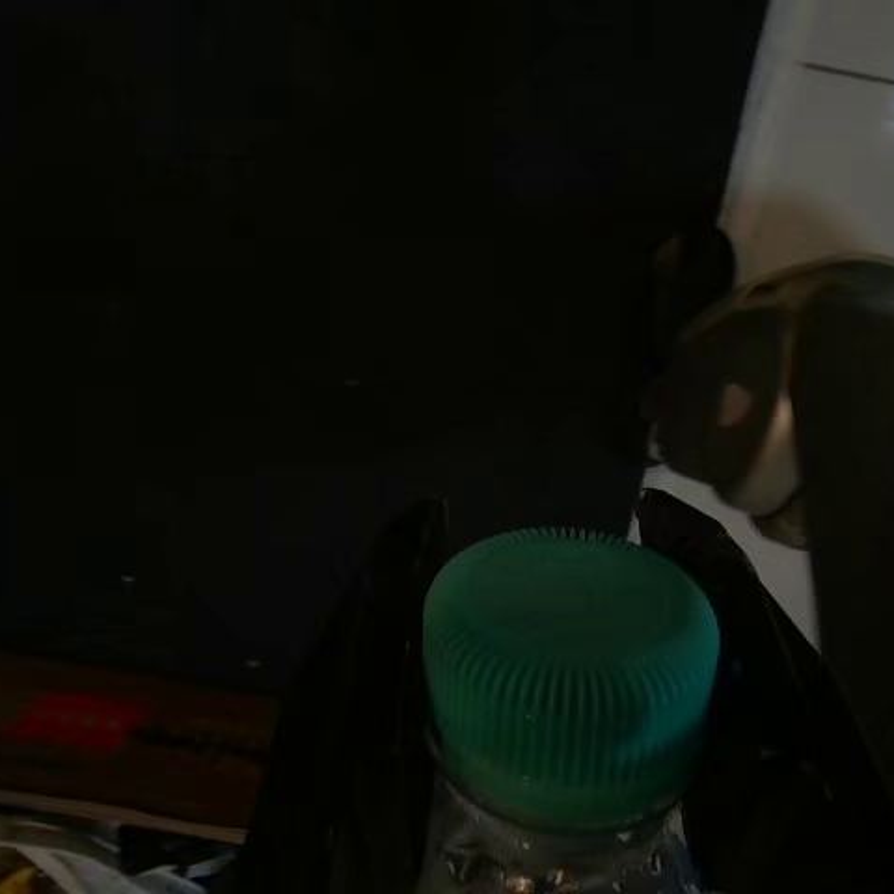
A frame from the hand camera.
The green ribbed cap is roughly 2.6 centimeters across.
